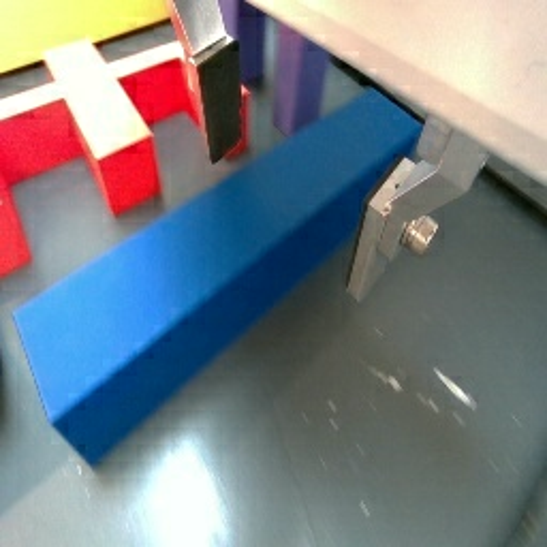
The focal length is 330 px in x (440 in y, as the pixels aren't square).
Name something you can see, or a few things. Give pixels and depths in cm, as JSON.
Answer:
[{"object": "purple block", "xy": [278, 86], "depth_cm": 22.2}]

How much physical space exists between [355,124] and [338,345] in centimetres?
9.0

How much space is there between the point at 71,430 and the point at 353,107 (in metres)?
0.176

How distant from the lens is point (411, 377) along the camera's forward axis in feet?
0.497

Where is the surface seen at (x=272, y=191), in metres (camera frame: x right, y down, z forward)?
(0.002, -0.028, 0.151)

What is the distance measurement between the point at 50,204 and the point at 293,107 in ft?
0.504

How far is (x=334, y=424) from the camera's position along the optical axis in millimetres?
139

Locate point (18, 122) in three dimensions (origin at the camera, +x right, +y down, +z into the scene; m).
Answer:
(-0.137, -0.062, 0.182)

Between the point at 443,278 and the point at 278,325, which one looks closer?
the point at 278,325

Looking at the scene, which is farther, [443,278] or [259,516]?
[443,278]

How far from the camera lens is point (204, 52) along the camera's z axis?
0.501ft

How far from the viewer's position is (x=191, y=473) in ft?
0.417

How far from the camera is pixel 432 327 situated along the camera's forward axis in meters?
0.165

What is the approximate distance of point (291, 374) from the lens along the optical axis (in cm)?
14.9

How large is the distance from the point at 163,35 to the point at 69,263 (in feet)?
0.649

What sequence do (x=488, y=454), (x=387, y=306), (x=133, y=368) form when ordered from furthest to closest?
(x=387, y=306), (x=488, y=454), (x=133, y=368)

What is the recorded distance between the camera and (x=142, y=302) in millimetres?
119

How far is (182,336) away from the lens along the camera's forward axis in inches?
4.86
